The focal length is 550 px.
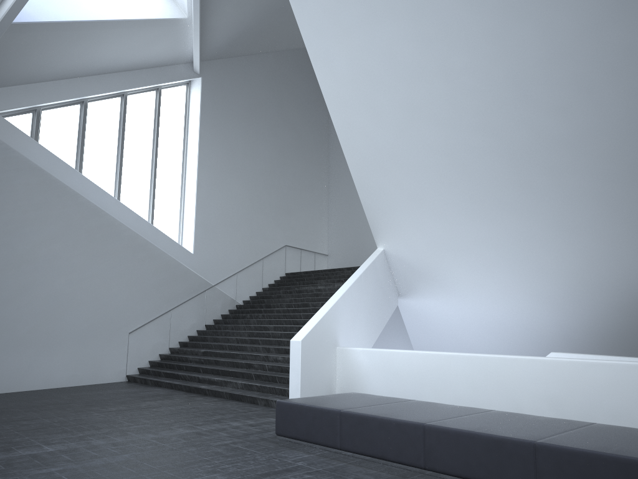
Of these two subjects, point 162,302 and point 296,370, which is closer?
point 296,370

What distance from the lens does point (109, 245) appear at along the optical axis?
14.6 meters

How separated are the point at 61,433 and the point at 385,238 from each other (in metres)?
9.59

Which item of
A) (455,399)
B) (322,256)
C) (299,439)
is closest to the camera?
(299,439)

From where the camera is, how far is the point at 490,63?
901cm

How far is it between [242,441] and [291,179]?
1614 cm

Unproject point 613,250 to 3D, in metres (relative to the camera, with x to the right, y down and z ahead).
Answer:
(5.47, 0.20, 10.27)

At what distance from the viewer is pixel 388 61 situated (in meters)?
10.4

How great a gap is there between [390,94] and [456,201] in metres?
2.83

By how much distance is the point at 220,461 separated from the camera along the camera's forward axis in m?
6.21

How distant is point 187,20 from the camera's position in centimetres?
1522

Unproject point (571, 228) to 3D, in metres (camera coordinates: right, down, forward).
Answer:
(4.81, -0.21, 10.54)

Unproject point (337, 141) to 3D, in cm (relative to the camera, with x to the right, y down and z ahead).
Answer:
(84, -447, 2517)

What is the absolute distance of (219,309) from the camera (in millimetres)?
18208

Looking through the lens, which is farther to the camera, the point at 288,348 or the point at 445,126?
the point at 288,348

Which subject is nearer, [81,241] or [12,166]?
[12,166]

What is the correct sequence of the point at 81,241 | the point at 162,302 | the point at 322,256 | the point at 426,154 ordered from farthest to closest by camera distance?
the point at 322,256
the point at 162,302
the point at 81,241
the point at 426,154

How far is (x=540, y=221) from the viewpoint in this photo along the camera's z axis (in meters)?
10.9

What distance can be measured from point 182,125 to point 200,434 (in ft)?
41.3

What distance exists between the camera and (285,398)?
10.5 meters

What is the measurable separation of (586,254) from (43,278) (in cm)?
1187

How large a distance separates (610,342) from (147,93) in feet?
47.0

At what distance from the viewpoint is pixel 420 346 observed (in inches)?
747
